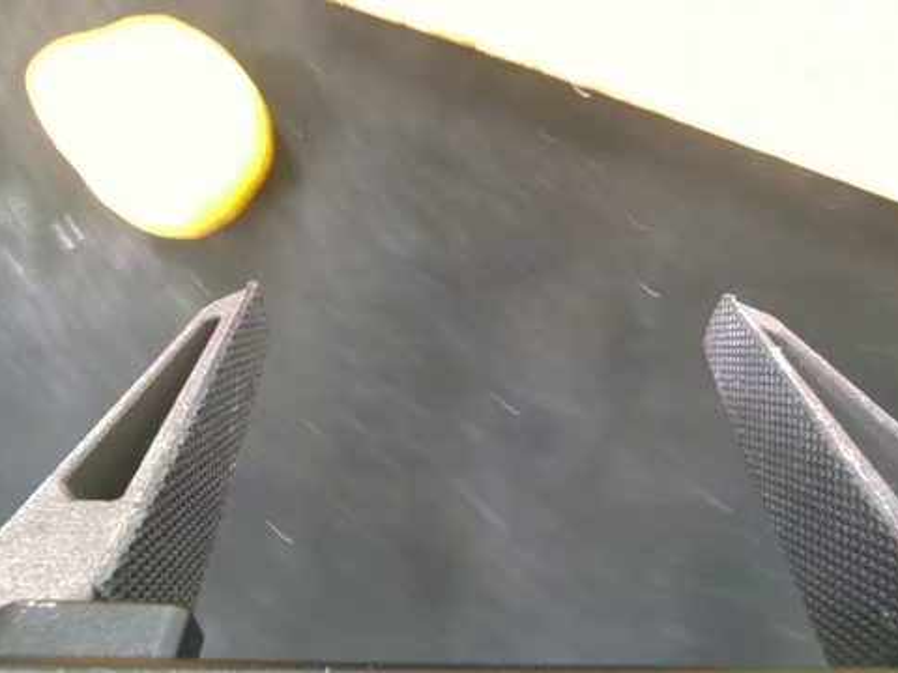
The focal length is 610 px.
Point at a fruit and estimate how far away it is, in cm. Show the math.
Pixel: (152, 124)
Edges: (81, 179), (232, 57)
Size in the image = sqrt((232 - 81)^2 + (179 - 57)^2) = 194 px
Real size: about 7.3 cm
Depth = focal length * real size / size in the image = 610 * 7.3 / 194 = 23.0 cm
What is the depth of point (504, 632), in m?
0.242
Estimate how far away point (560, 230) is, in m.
0.254
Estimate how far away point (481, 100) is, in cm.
25.8
